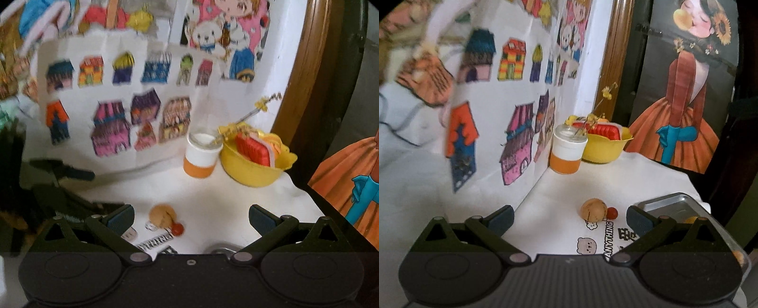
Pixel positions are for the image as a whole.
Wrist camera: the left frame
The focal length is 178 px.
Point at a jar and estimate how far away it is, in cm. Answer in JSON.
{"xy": [200, 158], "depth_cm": 39.4}
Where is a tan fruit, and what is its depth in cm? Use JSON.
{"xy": [162, 215], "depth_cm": 29.1}
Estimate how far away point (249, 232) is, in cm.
33.1
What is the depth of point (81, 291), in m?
0.032
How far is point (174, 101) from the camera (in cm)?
33.9
